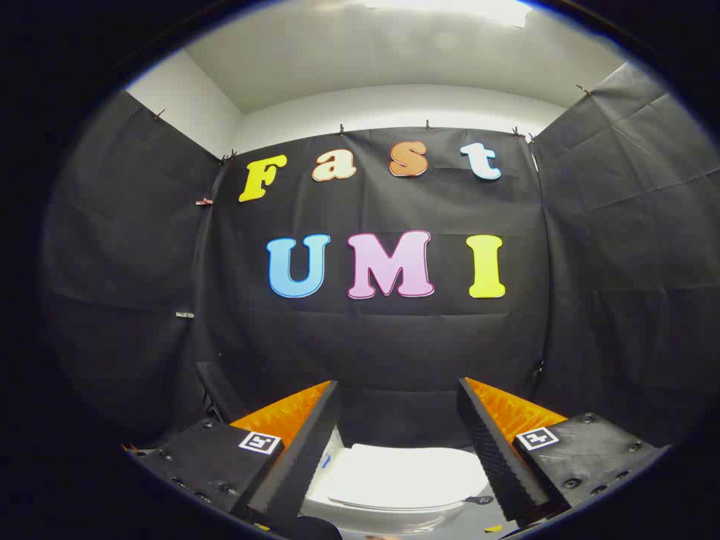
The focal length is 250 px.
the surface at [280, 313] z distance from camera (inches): 40.8
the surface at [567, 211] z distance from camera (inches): 29.9
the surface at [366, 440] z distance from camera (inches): 32.4
